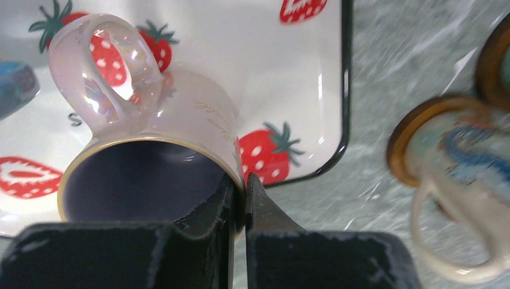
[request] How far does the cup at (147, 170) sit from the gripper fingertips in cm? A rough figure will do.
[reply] 8 centimetres
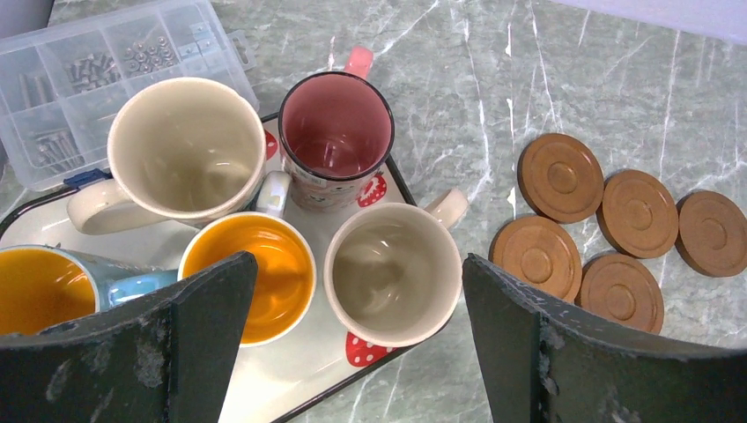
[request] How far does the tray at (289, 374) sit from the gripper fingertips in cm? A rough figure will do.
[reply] 25 centimetres
